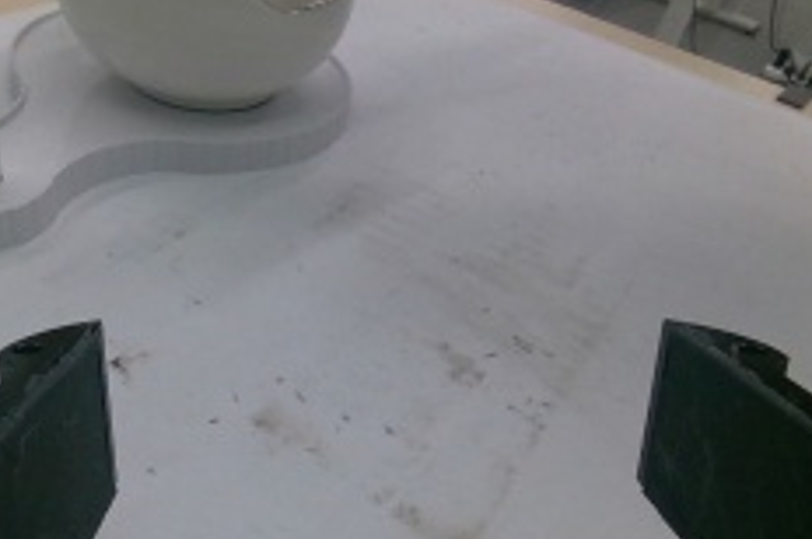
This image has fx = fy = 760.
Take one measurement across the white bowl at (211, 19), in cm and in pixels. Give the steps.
True size ≈ 11.7 cm
Opposite edges: (71, 24), (344, 24)
Size in the image = 344 - 71 = 273 px
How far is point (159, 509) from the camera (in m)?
0.202
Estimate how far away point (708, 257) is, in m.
0.358
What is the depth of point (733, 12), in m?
2.948
